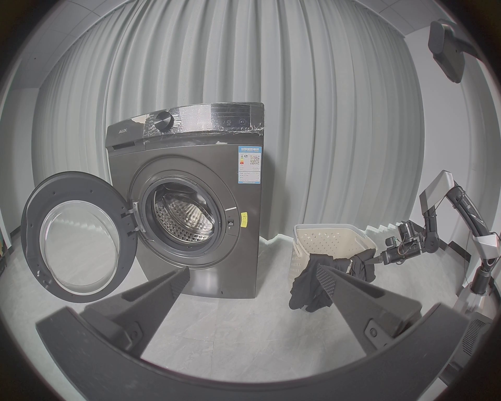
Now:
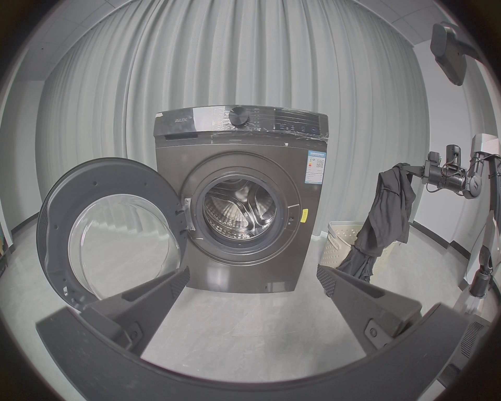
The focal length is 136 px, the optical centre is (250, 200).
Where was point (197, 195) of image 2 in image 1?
[141, 199]
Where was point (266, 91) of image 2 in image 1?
[233, 89]
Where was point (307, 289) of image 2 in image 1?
[271, 297]
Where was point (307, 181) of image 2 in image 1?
[240, 181]
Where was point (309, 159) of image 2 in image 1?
[241, 155]
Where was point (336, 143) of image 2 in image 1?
[312, 139]
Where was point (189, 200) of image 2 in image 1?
[136, 203]
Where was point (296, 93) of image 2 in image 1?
[265, 89]
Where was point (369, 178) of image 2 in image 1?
[354, 176]
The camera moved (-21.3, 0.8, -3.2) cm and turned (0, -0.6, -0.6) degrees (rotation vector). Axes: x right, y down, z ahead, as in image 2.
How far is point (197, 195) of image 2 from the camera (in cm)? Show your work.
Match in image 1: (141, 199)
Lens distortion: too large to triangulate
Depth by eye ≈ 46.1 cm
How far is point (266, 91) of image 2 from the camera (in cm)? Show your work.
Match in image 1: (233, 89)
Lens distortion: too large to triangulate
Depth by eye ≈ 80.2 cm
